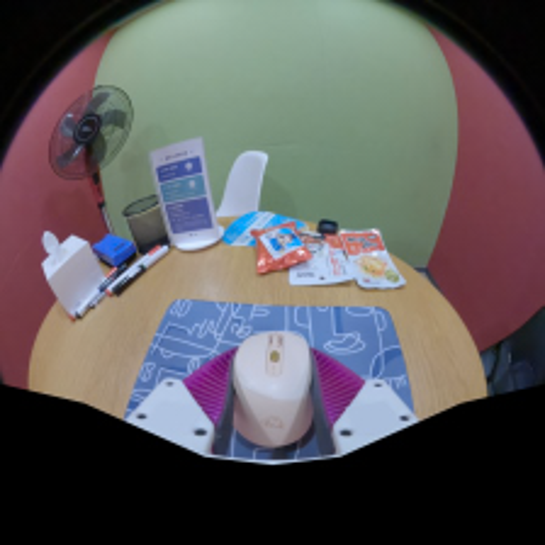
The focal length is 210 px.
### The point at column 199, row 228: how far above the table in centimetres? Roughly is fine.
4 centimeters

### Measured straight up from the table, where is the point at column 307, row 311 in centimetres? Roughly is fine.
0 centimeters

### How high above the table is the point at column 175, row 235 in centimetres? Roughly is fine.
3 centimeters

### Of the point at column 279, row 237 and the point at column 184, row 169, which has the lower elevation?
The point at column 279, row 237

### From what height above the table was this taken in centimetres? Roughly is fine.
21 centimeters

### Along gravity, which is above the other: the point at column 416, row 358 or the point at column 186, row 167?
The point at column 186, row 167

